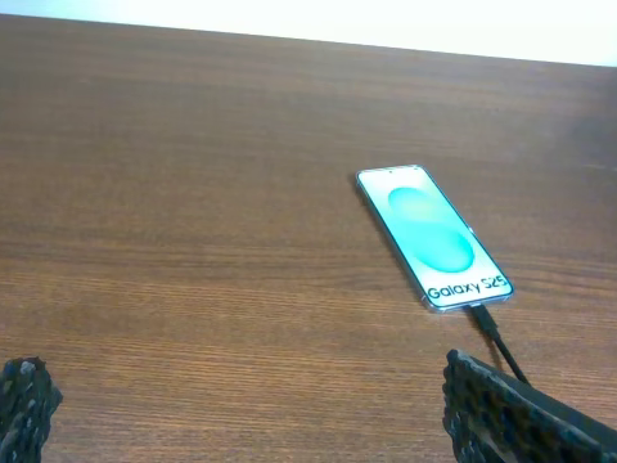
Relative to the end effector, the phone near 459,277 falls on the right.
Projected onto the approach axis, the distance from the fingertips to the phone near 459,277 comes to 0.193 metres.
